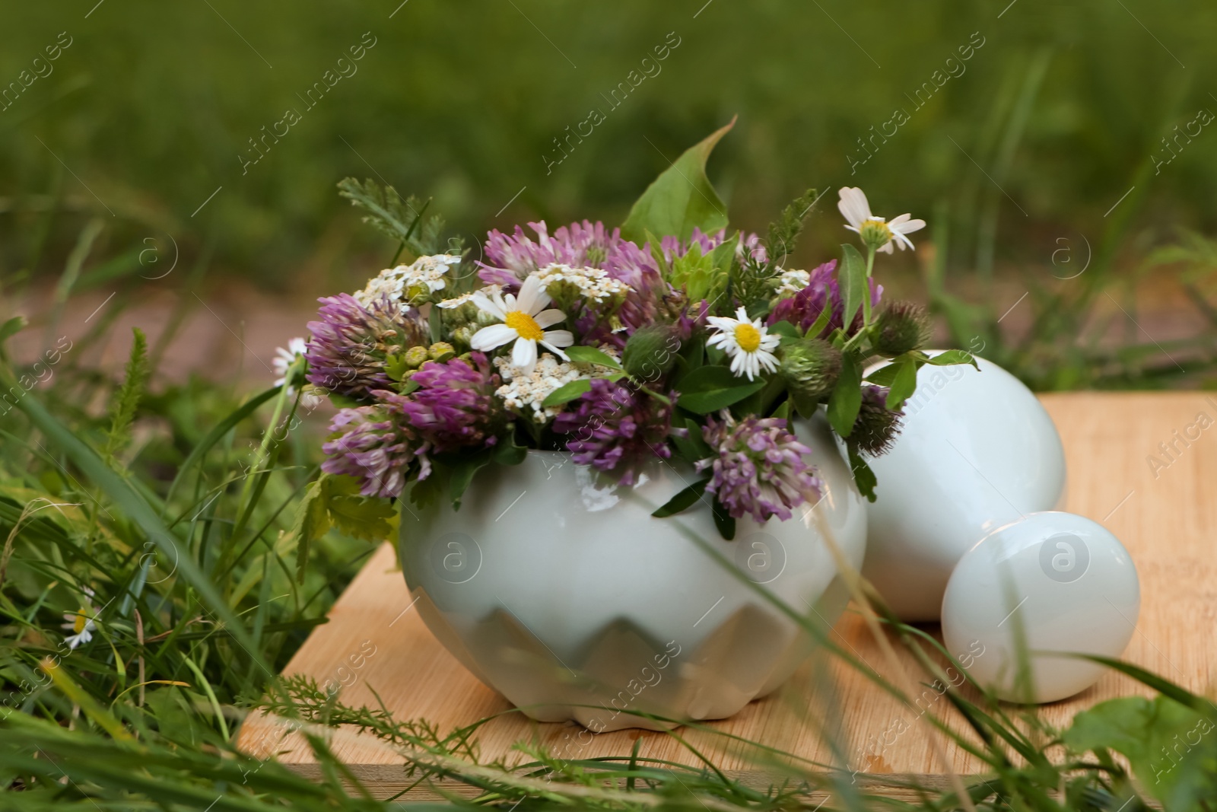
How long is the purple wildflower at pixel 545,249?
3.3 centimeters
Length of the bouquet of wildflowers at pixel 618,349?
13.7 centimeters
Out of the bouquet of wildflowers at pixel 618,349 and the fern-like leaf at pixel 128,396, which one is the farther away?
The fern-like leaf
